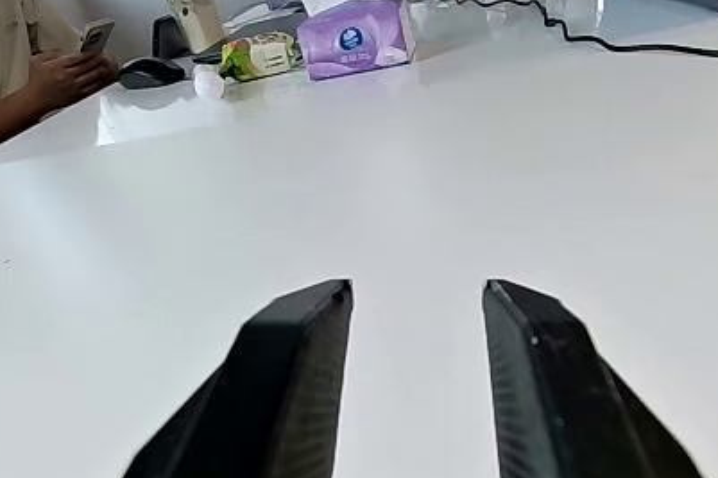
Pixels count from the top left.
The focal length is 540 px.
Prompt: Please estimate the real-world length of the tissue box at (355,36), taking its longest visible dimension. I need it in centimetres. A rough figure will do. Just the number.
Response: 13

